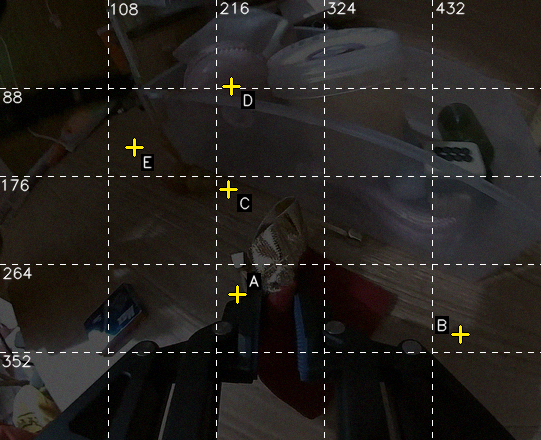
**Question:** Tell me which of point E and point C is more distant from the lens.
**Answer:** Point E, by depth.

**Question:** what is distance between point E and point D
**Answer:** approx 0.165 metres

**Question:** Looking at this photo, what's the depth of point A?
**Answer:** 0.134 metres from the camera.

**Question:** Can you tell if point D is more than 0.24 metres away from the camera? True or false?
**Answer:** false

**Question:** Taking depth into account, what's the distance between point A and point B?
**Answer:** It's about 0.132 metres.

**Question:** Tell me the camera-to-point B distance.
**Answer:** 0.099 metres, roughly.

